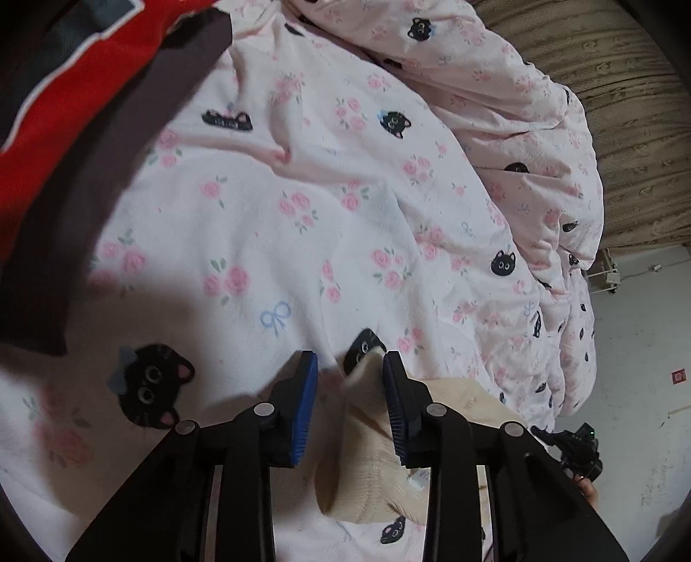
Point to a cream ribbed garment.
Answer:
(367,475)

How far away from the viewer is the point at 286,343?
112 mm

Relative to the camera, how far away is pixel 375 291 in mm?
159

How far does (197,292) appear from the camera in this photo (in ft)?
0.307

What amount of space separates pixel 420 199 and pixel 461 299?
9.6 centimetres

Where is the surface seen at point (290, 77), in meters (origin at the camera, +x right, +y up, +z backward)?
(-0.036, 0.136, -0.125)

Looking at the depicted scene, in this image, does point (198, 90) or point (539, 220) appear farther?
point (539, 220)

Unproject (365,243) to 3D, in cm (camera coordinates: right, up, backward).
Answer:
(1.2, 3.0, -16.3)

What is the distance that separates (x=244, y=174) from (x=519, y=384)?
38.0cm

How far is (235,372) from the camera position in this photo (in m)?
0.095

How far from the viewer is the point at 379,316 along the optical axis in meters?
0.157

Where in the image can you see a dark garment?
(86,207)

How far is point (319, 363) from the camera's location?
11.9 centimetres

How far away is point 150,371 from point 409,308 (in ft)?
0.496

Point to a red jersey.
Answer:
[52,129]

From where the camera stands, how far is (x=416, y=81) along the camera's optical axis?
0.783ft

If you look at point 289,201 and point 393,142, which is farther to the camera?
point 393,142

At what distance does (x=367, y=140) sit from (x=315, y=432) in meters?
0.201

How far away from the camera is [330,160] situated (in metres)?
0.141

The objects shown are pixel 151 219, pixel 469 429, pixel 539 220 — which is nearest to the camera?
pixel 469 429

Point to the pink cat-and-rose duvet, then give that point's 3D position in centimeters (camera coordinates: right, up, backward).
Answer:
(280,237), at (-3.1, 2.5, -12.0)
